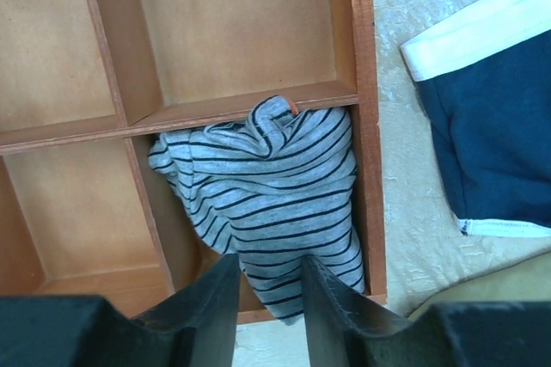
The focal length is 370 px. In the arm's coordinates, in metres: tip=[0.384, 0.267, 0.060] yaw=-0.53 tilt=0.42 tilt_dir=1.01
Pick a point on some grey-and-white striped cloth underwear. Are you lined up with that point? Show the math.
Grey-and-white striped cloth underwear: at (257, 171)
Where the gripper would land: (269, 254)
Error right in the picture ≈ -0.005 m
Error up in the picture ≈ 0.036 m
Picture right, in the arm's axes = (cos(yaw), sin(yaw)) = (cos(-0.53), sin(-0.53)) = (0.863, -0.506)
Picture up, in the arm's axes = (-sin(yaw), cos(yaw)) = (0.506, 0.863)
Move = error right × picture right + error up × picture up = -0.005 × (0.863, -0.506) + 0.036 × (0.506, 0.863) = (0.014, 0.034) m
Target = tip + move = (0.384, 0.267) + (0.014, 0.034) = (0.398, 0.301) m
Distance to move = √(0.014² + 0.034²) = 0.037 m
Lined up (within 0.02 m)? 0.037 ≥ 0.02, so no
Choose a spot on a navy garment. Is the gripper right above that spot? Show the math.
Navy garment: at (530, 109)
Where the gripper would land: (269, 254)
Error right in the picture ≈ 0.122 m
Error up in the picture ≈ 0.052 m
Picture right, in the arm's axes = (cos(yaw), sin(yaw)) = (cos(-0.53), sin(-0.53)) = (0.863, -0.506)
Picture up, in the arm's axes = (-sin(yaw), cos(yaw)) = (0.506, 0.863)
Move = error right × picture right + error up × picture up = 0.122 × (0.863, -0.506) + 0.052 × (0.506, 0.863) = (0.132, -0.017) m
Target = tip + move = (0.384, 0.267) + (0.132, -0.017) = (0.516, 0.250) m
Distance to move = √(0.132² + (-0.017)²) = 0.133 m
Lined up (within 0.02 m)? 0.133 ≥ 0.02, so no
